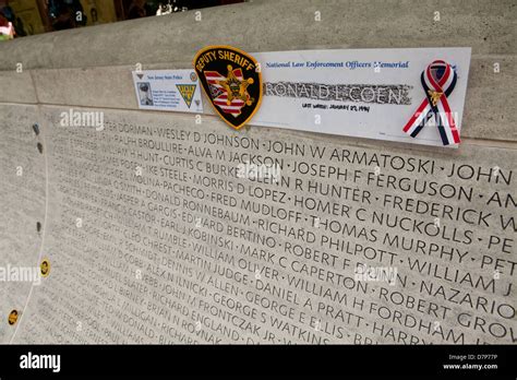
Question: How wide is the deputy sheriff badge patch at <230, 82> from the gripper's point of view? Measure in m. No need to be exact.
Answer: 0.12 m

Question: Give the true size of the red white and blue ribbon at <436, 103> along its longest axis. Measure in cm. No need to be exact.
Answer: 9 cm

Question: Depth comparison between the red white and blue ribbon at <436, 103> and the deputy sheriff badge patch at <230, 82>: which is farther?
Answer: the deputy sheriff badge patch

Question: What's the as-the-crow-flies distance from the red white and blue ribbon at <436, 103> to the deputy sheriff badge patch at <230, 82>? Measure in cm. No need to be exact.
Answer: 27 cm

